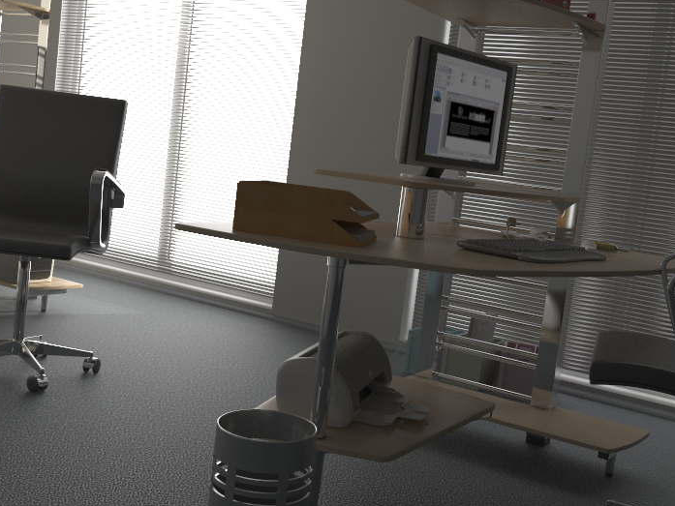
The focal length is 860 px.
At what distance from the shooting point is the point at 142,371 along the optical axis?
11.2 feet

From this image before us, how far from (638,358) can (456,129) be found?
982 millimetres

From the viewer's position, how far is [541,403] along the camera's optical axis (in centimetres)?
301

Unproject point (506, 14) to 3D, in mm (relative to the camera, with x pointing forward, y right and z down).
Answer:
(2779, 551, -782)

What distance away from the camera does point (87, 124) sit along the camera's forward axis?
11.1 feet

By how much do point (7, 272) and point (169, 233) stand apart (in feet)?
3.84

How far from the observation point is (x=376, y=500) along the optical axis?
2388 millimetres

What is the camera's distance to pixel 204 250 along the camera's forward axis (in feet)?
16.6

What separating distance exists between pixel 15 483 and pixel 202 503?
1.58 ft

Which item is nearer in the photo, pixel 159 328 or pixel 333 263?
pixel 333 263

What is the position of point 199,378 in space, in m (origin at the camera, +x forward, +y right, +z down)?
(3.40, -0.54, 0.49)

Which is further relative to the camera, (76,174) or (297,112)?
(297,112)

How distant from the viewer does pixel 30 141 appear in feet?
11.0

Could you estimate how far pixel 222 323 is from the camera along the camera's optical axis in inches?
176

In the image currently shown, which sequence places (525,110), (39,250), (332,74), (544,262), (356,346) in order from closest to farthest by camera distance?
(544,262)
(356,346)
(39,250)
(525,110)
(332,74)

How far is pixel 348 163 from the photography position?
4.42 meters

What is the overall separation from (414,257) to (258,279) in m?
3.02

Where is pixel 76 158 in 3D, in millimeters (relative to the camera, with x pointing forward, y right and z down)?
(3337, -997, -364)

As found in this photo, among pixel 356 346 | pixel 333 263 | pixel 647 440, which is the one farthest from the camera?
pixel 647 440

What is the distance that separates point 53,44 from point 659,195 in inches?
119

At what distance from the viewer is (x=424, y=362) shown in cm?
326

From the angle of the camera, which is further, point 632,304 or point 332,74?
point 332,74

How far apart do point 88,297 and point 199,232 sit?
2949 millimetres
